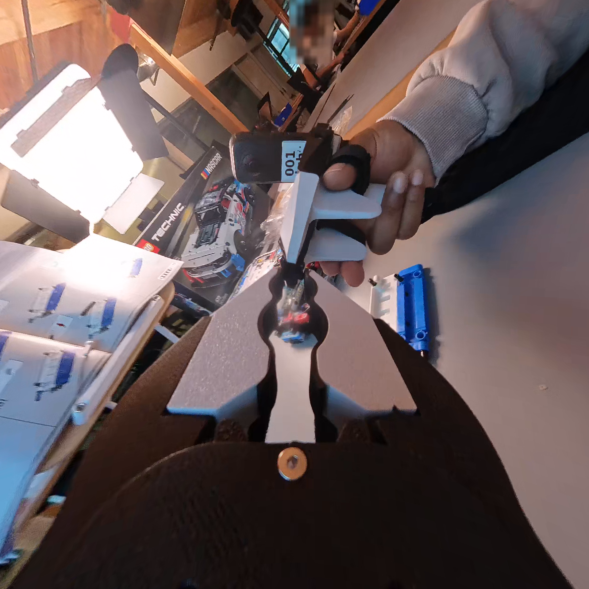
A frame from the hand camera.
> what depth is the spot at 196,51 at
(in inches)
189.2in
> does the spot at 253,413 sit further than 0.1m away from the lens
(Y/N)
N
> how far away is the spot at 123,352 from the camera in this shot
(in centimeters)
37.1cm
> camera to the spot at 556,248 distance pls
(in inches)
6.4in
